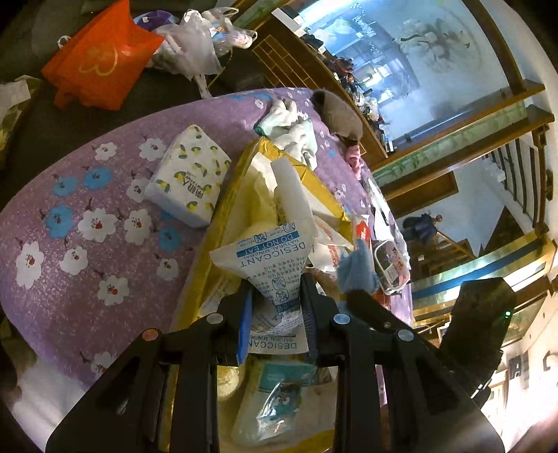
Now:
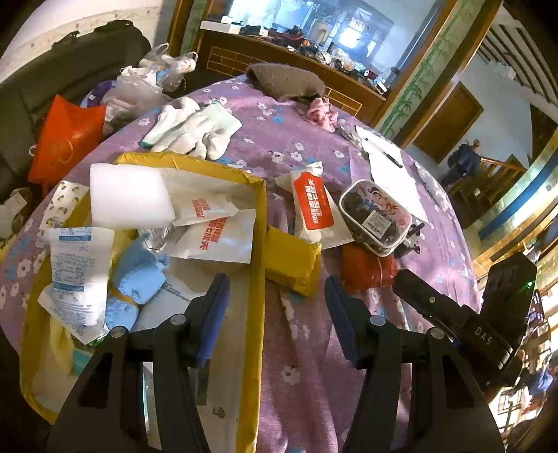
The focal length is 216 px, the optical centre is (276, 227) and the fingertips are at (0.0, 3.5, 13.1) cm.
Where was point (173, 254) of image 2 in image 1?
[318, 267]
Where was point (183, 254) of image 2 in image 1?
[323, 268]
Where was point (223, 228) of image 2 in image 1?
[338, 253]
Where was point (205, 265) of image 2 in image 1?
[329, 282]
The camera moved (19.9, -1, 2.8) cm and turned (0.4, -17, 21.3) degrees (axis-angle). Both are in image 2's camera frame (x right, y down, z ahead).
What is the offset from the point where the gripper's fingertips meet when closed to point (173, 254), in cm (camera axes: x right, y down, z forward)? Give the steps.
Same point in image 1: (318, 267)
Lens distortion: small
With the camera's turn undone = (318, 267) rotated by (-0.4, 17, -21.3) degrees = (404, 240)
Parallax in x = 404 - 173 = 231 px
Pixels from centre = 404 - 276 = 128 px
Depth = (focal length · move right - pixels from centre · move ahead) / parallax = (216 · 19.9 - 128 · 2.8) / 231 = (4298.4 - 358.4) / 231 = 3940 / 231 = 17.1 cm
Right of the camera ≈ -8.9 cm
Down from the camera ≈ 2.3 cm
Offset = (right, down, depth) - fingertips = (-8.9, 2.3, 17.1) - (0.0, 3.5, 13.1) = (-8.9, -1.2, 4.0) cm
Between the fingers? no
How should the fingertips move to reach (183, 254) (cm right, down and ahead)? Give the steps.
Same point in image 1: (323, 268)
Lens distortion: small
With the camera's turn undone = (323, 268) rotated by (-0.4, 17, -21.3) degrees = (410, 240)
Parallax in x = 410 - 183 = 227 px
Pixels from centre = 410 - 276 = 134 px
Depth = (focal length · move right - pixels from centre · move ahead) / parallax = (216 · 19.9 - 134 · 2.8) / 227 = (4298.4 - 375.2) / 227 = 3923.2 / 227 = 17.3 cm
Right of the camera ≈ -8.0 cm
Down from the camera ≈ 2.3 cm
Offset = (right, down, depth) - fingertips = (-8.0, 2.3, 17.3) - (0.0, 3.5, 13.1) = (-8.0, -1.2, 4.2) cm
Between the fingers? no
